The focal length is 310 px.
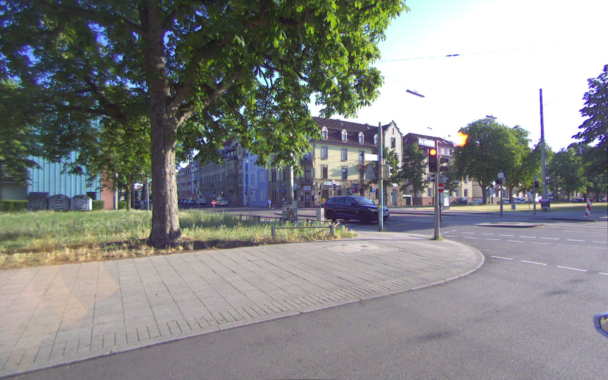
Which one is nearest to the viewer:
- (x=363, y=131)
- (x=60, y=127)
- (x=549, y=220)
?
(x=60, y=127)

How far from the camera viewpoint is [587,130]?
2983cm

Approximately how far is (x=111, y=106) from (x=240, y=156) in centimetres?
6937

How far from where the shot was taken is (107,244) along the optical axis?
711cm

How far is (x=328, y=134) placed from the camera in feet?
190

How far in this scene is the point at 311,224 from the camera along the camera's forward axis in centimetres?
1157

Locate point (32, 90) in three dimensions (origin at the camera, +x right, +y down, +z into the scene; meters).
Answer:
(-8.06, -2.87, 9.17)

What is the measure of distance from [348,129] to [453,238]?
5273 cm

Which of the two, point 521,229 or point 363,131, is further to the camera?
point 363,131

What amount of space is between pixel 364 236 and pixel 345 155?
50561mm

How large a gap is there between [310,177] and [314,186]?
1.68m

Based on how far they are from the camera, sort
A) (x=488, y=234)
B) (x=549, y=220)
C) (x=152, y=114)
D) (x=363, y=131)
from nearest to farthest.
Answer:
(x=152, y=114) → (x=488, y=234) → (x=549, y=220) → (x=363, y=131)

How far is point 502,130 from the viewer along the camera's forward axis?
56.2 metres

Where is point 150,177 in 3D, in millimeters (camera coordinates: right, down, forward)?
(-3804, -348, 7616)

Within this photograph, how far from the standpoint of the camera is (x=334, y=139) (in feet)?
190

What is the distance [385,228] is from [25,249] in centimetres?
1232

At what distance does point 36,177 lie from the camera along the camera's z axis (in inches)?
1431

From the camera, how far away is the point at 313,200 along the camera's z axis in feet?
183

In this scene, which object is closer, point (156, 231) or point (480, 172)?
point (156, 231)

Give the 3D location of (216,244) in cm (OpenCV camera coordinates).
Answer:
(-228, 127, 792)

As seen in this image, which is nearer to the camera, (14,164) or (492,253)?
(492,253)

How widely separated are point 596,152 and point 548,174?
186 feet

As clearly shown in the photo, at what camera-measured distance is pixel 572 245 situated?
922 cm
